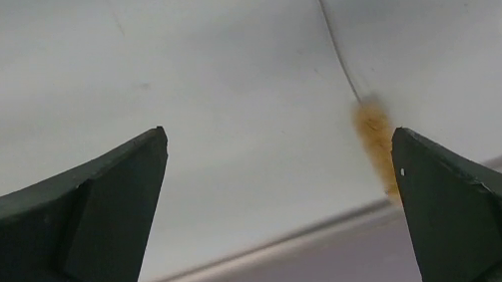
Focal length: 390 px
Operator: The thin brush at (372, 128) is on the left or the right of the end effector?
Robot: right
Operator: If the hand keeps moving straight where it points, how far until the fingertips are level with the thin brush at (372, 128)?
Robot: 86 mm
